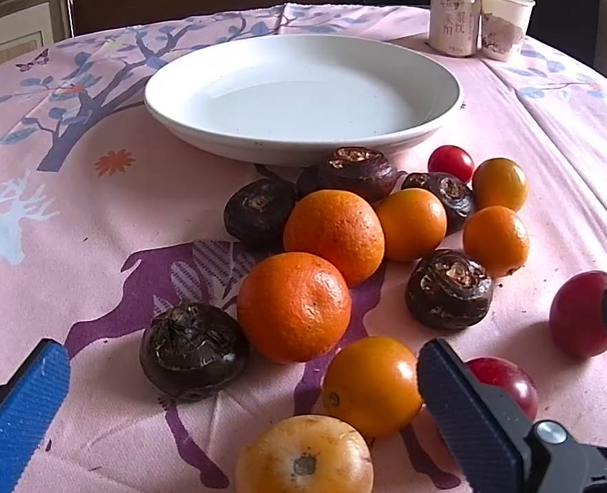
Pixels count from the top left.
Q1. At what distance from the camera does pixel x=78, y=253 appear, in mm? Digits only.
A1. 223

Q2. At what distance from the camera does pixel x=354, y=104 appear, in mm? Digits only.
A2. 346

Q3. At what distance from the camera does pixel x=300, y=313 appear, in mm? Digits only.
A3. 155

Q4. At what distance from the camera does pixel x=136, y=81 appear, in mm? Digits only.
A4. 406

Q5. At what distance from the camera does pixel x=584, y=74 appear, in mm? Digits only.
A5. 426

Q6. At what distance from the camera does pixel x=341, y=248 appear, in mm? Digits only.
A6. 181

